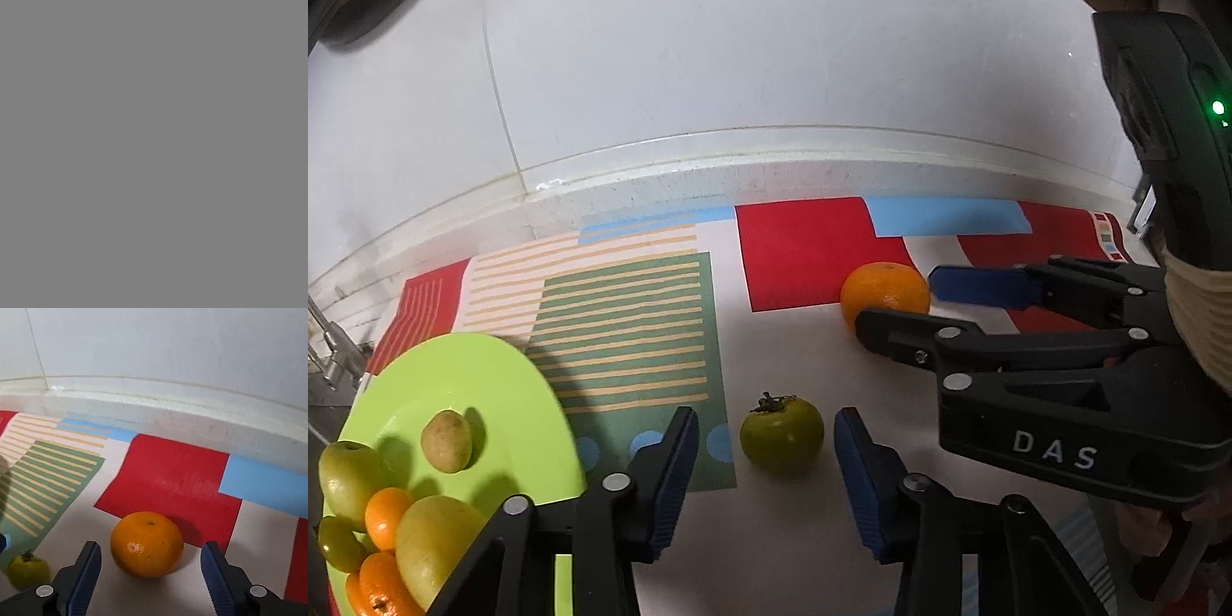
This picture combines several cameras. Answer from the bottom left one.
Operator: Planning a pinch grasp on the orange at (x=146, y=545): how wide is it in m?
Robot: 0.042
